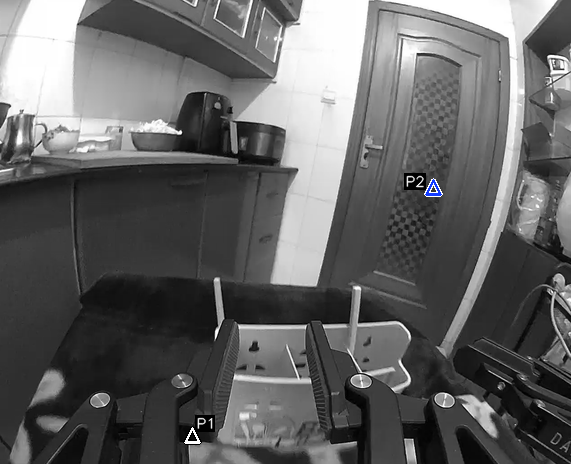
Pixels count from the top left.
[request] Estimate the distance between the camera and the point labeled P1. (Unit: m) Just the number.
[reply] 0.06
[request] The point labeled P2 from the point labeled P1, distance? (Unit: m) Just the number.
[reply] 1.53
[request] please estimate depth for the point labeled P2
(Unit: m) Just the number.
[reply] 1.32
